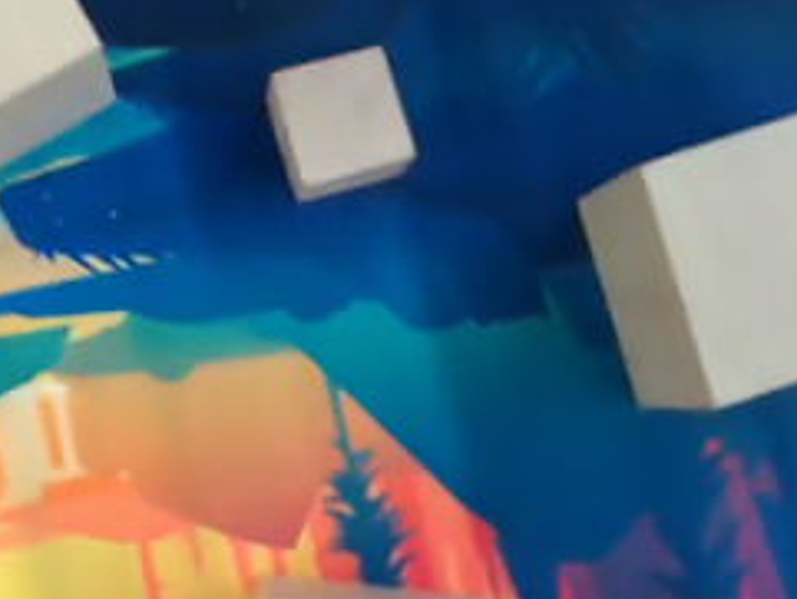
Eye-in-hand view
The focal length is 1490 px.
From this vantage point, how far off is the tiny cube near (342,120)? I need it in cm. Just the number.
37
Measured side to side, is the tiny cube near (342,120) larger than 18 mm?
Yes.
